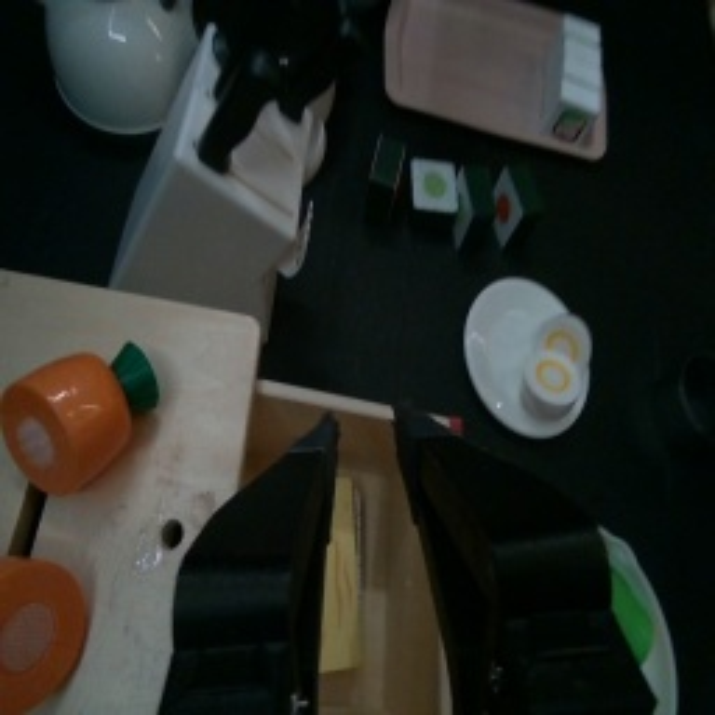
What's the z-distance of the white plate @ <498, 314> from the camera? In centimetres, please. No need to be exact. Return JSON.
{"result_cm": 35}
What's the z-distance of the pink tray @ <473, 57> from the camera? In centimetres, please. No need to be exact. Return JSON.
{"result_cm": 43}
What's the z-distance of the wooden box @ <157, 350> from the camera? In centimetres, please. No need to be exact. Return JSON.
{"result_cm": 18}
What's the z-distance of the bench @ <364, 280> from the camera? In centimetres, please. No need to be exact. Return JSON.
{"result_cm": 34}
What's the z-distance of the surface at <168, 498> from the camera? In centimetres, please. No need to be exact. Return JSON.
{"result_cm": 17}
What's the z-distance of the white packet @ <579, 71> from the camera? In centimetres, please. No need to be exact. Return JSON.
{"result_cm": 40}
